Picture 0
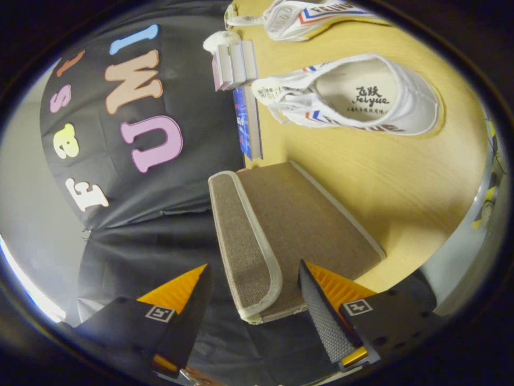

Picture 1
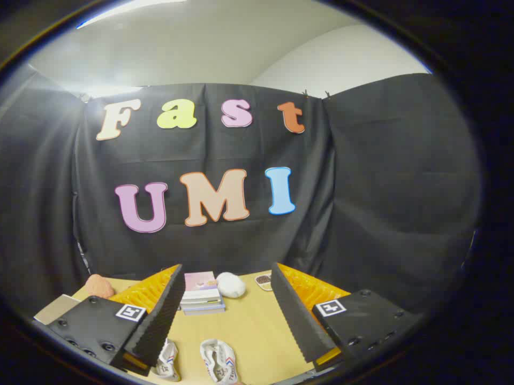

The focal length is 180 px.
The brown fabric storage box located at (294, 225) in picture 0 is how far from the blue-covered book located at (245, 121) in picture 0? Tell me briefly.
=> roughly 0.420 m
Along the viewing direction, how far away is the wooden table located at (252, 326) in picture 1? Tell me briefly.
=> 0.431 m from the camera.
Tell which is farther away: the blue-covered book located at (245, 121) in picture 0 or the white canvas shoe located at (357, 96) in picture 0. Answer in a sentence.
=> That would be the blue-covered book.
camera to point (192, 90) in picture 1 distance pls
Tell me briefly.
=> 0.917 m.
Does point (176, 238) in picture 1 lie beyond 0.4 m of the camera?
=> yep
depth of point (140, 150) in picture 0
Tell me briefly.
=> Approximately 0.753 m.
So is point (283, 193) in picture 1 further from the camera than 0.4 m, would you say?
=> yep
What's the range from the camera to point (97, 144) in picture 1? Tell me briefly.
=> Depth: 0.685 m.
